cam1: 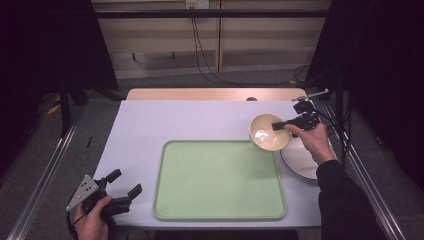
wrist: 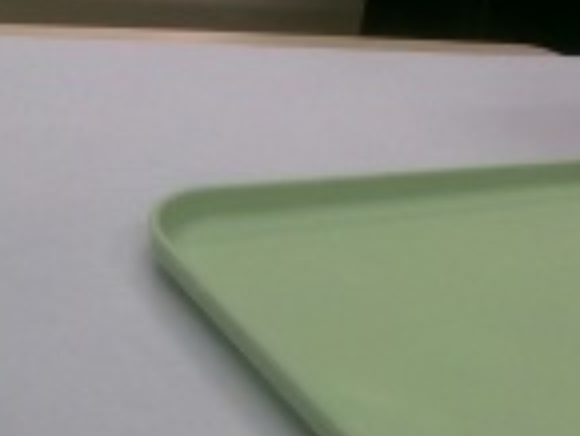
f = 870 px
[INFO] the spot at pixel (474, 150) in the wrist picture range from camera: 17.6 inches
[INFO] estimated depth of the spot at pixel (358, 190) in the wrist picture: 13.5 inches
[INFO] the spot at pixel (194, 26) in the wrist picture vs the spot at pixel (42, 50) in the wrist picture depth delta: 51.4 inches
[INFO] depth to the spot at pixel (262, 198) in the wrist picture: 12.4 inches
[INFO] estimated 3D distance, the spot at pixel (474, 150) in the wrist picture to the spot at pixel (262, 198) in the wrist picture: 6.7 inches
